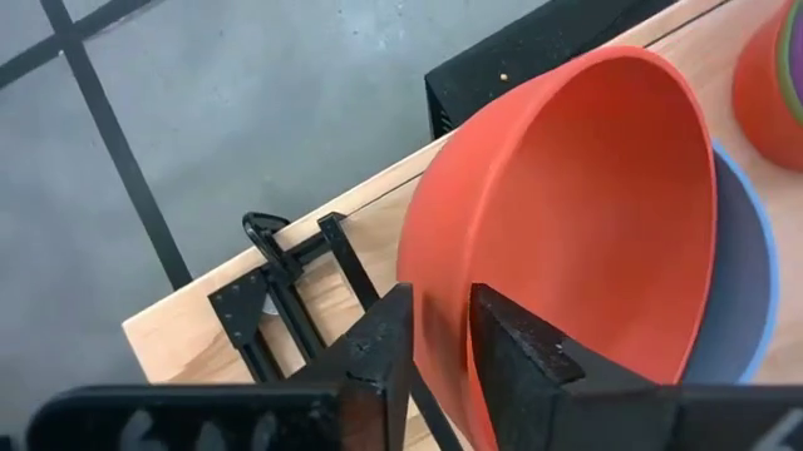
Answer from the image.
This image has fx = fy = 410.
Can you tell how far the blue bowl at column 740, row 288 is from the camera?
About 18.3 centimetres from the camera.

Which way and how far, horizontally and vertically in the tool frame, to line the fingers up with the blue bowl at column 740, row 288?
You'd move 14.3 centimetres right and 3.3 centimetres down.

